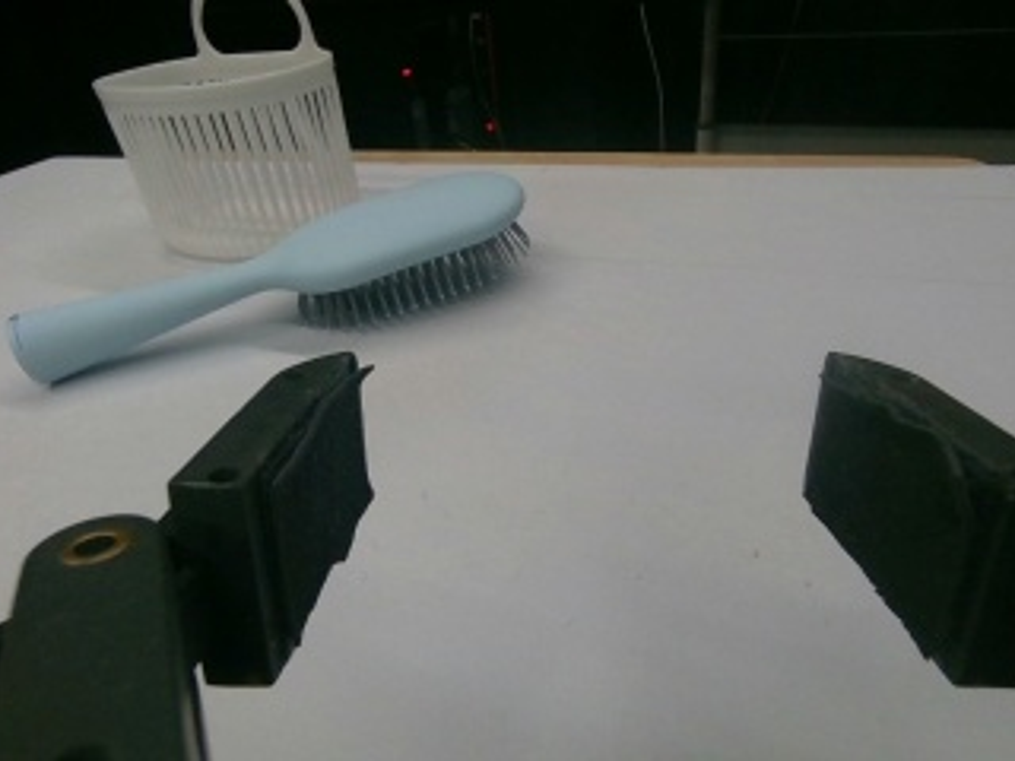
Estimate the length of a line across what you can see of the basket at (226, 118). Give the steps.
Real span ≈ 12.0 cm
Opposite edges: (132, 168), (333, 81)
Span in the image = sqrt((333 - 132)^2 + (168 - 81)^2) = 219 px
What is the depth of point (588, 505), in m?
0.200
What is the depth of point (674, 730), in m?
0.144
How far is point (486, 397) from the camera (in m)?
0.250
